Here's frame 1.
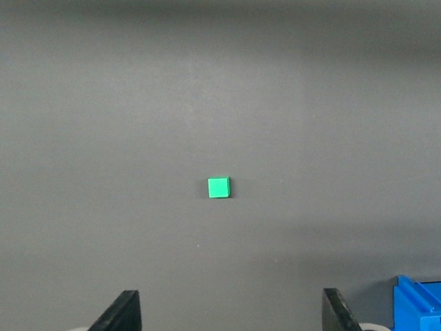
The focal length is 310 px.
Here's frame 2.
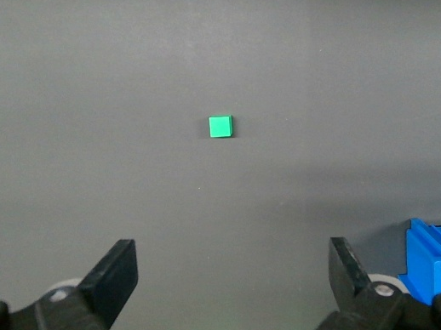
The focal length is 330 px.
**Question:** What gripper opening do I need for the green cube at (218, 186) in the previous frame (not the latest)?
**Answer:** Approximately 4.2 centimeters.

